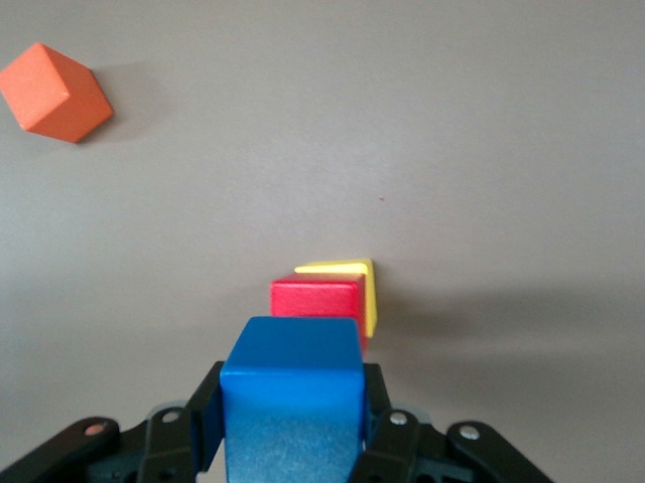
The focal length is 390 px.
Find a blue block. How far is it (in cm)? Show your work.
Pixel: (293, 388)
Edges: (223, 399), (363, 399)
Size in the image = 363 − 223 = 140 px
Actual size ≈ 4.8 cm
Depth = focal length × actual size / size in the image = 390 × 4.8 / 140 = 13.4 cm
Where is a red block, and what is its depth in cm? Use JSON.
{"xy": [313, 299], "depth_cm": 20.8}
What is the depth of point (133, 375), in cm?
34.3
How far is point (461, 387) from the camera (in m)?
0.295
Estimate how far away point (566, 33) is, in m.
0.274
